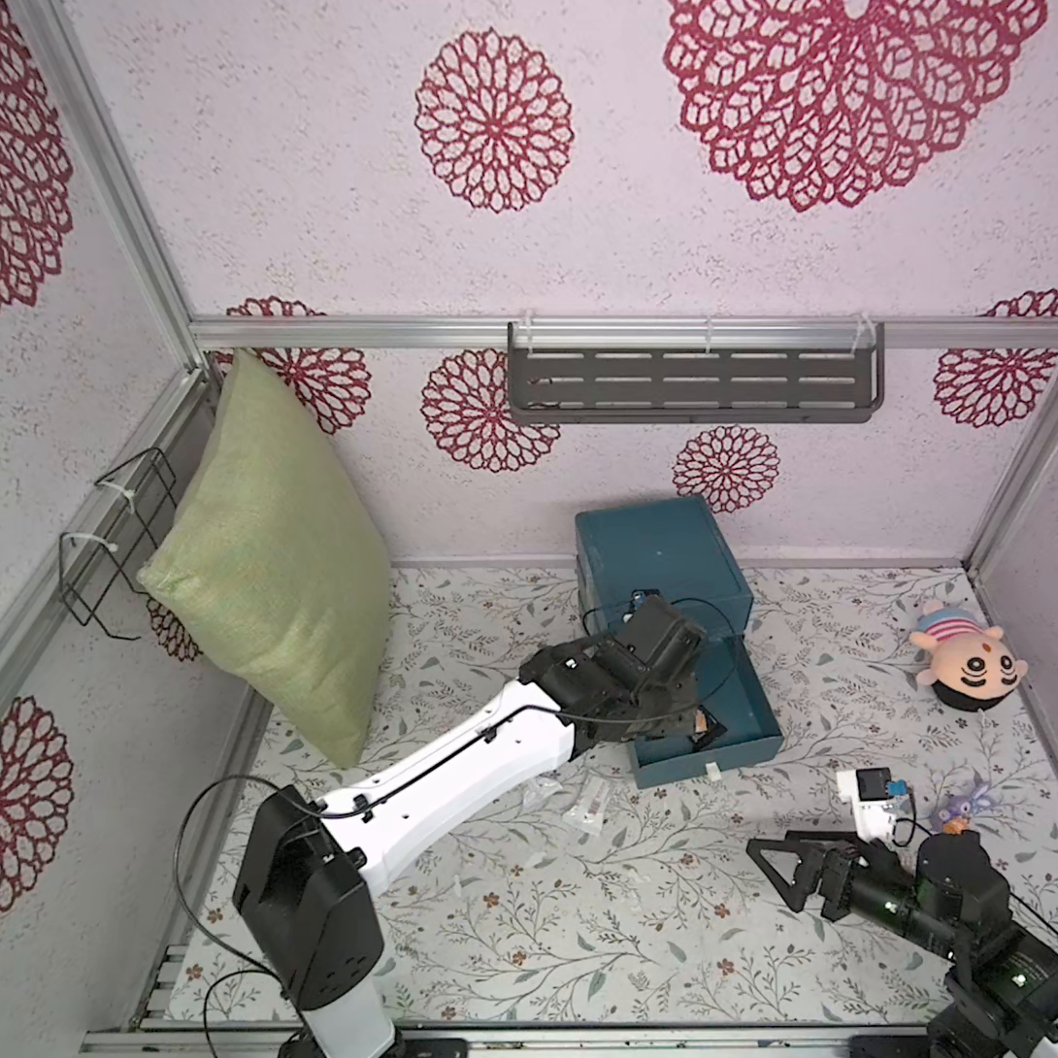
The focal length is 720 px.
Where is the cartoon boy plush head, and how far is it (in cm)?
(974, 668), 99.7 cm
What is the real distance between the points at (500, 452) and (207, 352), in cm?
41.2
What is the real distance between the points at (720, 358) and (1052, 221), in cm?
41.9
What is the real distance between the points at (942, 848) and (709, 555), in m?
0.46
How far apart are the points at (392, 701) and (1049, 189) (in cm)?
106.1
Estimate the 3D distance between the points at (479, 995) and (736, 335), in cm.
86.7
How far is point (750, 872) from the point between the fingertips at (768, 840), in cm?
15.5
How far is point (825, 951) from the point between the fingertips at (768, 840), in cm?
18.5
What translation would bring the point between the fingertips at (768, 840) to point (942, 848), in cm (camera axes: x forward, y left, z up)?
-15.7, -11.2, 3.7
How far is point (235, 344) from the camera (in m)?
0.94
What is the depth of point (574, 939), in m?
0.85
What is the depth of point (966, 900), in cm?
58.9
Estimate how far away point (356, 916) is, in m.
0.45
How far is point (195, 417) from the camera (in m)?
0.94
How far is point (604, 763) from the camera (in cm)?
99.8
